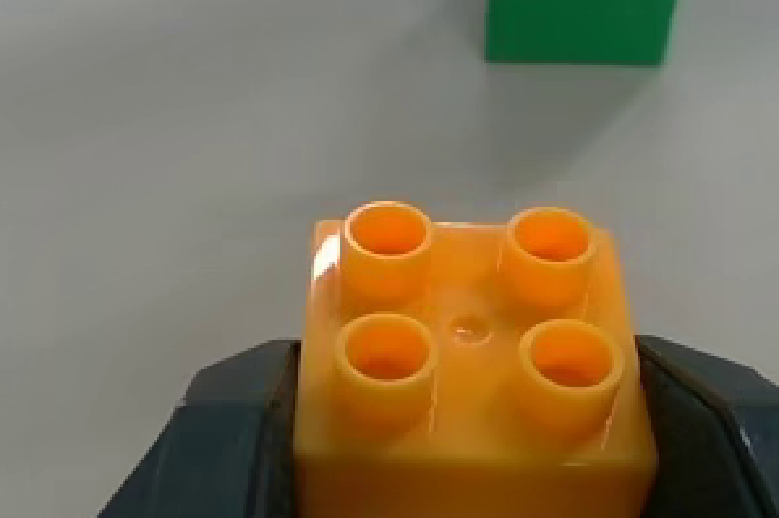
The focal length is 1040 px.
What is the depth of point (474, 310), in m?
0.10
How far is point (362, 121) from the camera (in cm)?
17.2
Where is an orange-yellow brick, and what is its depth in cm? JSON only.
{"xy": [469, 438], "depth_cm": 8.6}
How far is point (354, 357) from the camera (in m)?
0.09
